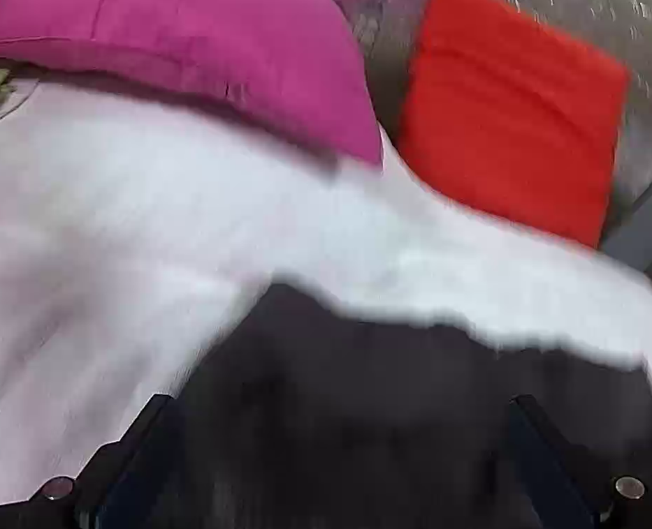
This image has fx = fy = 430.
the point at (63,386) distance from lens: 22 centimeters
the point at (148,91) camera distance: 32 centimeters
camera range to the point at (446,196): 53 centimeters
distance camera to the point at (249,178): 33 centimeters
